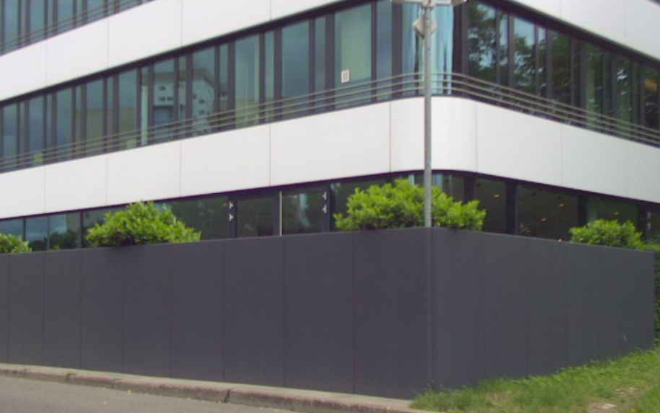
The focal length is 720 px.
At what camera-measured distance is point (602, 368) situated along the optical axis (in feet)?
33.3

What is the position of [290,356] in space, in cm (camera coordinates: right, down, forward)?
(-48, 177, 865)

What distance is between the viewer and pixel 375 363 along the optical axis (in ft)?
26.4

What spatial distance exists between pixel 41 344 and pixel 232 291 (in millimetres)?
4153

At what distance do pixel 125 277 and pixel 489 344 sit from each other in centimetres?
527

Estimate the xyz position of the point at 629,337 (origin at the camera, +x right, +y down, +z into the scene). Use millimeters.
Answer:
(4424, 1910, 11031)

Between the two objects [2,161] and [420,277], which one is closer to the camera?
[420,277]

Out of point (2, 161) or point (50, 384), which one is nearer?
point (50, 384)

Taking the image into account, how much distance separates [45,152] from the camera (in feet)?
67.3

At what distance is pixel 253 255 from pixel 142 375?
8.29 ft

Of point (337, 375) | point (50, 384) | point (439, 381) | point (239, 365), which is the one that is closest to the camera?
point (439, 381)

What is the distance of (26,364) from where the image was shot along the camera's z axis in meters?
11.6

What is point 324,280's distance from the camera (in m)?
8.50

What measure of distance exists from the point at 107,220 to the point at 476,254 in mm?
5642

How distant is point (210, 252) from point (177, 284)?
2.40 feet

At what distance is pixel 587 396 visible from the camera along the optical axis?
811 cm

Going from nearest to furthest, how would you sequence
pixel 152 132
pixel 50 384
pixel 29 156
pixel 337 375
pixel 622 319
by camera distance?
pixel 337 375 < pixel 50 384 < pixel 622 319 < pixel 152 132 < pixel 29 156

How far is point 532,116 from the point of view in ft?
50.6

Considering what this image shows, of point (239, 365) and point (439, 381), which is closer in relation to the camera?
point (439, 381)

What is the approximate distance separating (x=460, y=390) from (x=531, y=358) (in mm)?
1632

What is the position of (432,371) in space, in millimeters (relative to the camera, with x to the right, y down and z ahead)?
(1086, 1717, 7685)

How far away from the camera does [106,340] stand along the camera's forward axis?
1047 centimetres

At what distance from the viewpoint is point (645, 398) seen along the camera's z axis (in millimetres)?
8231
